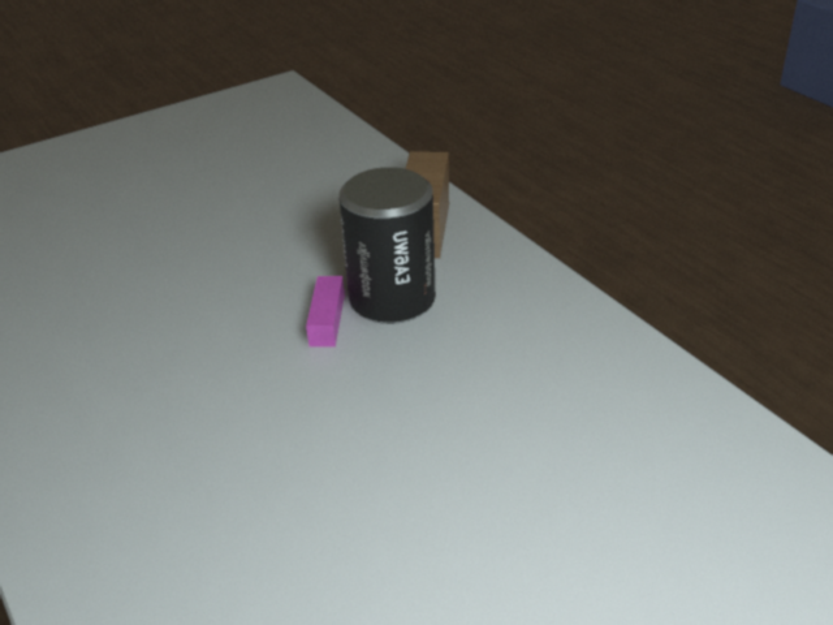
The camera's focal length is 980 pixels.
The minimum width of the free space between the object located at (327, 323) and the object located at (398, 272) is 0.5 centimetres.
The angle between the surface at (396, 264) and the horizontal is 90°.
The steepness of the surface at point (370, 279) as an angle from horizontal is 90°.
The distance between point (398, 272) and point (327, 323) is 7.0 centimetres.
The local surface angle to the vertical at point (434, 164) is 90°.
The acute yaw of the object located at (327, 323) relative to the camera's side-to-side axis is 87°.
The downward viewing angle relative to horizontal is 37°.
